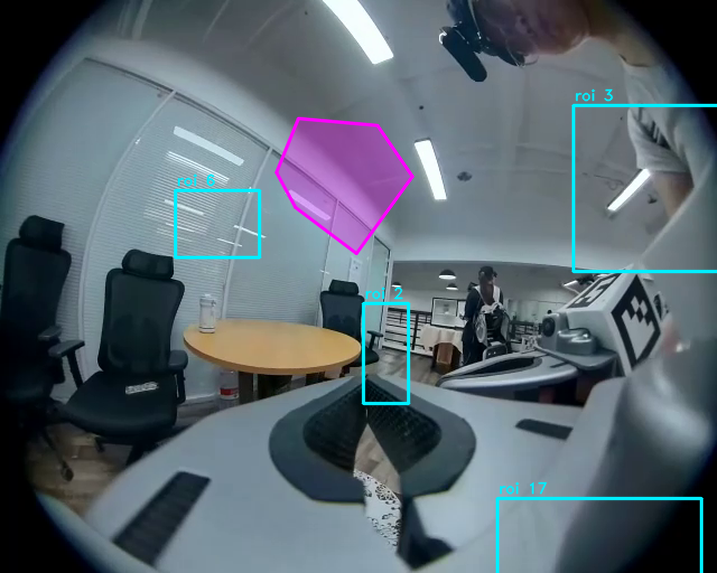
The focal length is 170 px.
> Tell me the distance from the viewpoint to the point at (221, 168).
Approx. 0.95m.
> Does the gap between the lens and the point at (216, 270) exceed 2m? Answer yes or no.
No.
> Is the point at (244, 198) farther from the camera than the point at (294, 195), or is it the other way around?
The point at (294, 195).
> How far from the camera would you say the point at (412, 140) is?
Approx. 2.06m.
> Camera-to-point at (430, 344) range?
Approx. 2.33m.
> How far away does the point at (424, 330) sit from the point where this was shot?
Approx. 2.55m.
